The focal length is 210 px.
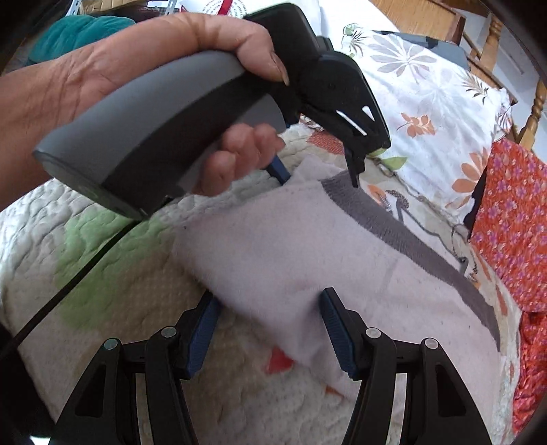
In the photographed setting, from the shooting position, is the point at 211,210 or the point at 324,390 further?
the point at 211,210

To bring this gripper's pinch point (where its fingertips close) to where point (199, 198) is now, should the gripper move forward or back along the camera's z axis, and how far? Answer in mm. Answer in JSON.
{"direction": "forward", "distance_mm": 44}

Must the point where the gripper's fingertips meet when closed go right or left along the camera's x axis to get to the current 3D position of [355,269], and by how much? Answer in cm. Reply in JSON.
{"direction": "right", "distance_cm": 6.3}

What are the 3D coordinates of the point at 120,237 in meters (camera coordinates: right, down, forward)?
(-0.104, 0.002, 0.119)

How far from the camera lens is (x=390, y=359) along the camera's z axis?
0.177ft

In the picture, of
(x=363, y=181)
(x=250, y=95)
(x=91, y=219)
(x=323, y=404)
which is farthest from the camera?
(x=363, y=181)

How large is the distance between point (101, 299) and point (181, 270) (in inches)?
2.25

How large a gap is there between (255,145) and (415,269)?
194 mm

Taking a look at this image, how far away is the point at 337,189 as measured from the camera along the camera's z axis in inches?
8.80

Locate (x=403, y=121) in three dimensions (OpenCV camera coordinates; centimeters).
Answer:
(25.8, -22.0, 30.3)

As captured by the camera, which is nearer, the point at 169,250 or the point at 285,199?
the point at 169,250

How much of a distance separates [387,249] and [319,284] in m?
0.103

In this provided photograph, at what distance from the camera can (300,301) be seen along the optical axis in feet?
0.390

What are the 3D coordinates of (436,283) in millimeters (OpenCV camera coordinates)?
(178, 52, 168)

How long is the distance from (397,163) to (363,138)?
26.8cm

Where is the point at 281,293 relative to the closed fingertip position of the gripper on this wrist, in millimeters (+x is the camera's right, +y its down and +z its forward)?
(5, -2, -11)

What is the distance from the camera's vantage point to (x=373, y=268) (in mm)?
156

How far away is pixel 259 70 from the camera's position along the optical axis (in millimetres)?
72

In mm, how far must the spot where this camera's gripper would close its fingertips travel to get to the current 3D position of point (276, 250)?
28

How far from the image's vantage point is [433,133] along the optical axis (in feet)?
0.925

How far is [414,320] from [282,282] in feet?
0.388

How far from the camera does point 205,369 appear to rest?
0.091 metres

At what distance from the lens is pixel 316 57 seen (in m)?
0.077

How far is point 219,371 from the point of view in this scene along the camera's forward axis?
0.306 feet

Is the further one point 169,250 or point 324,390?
point 169,250

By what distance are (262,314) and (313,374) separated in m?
0.052

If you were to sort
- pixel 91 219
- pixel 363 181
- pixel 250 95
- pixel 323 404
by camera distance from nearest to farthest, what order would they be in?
pixel 250 95, pixel 323 404, pixel 91 219, pixel 363 181
